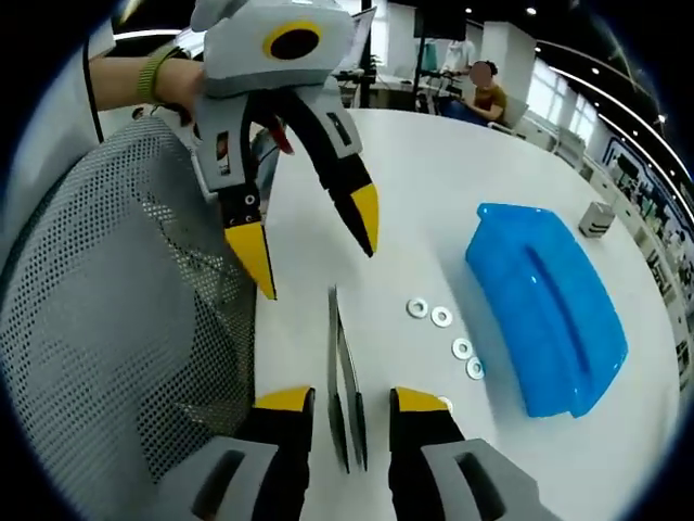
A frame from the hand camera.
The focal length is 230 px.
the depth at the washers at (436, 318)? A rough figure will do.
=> 15 centimetres
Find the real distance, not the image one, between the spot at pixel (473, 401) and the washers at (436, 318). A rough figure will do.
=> 6 centimetres
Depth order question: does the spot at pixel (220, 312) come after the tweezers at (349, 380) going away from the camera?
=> yes
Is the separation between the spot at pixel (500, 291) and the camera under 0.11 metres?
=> no
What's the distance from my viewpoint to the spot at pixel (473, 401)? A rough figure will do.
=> 12 centimetres
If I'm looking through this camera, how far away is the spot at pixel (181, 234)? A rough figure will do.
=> 13 centimetres
